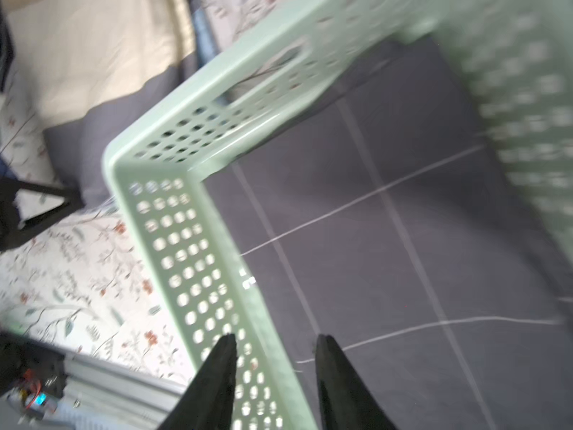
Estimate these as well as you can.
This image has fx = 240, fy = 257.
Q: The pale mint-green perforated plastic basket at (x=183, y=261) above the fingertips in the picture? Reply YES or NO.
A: YES.
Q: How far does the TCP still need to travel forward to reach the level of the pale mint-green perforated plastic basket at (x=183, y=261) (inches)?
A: Roughly 4.0 inches ahead of the tips.
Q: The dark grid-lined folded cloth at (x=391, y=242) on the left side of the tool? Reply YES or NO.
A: NO.
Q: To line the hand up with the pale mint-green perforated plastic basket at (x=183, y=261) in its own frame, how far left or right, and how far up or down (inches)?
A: Move 3.2 inches to the left and 1.5 inches down.
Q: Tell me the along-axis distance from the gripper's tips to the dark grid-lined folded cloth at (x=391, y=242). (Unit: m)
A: 0.075 meters or so.
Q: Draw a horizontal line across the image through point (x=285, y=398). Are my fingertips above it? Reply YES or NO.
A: YES.
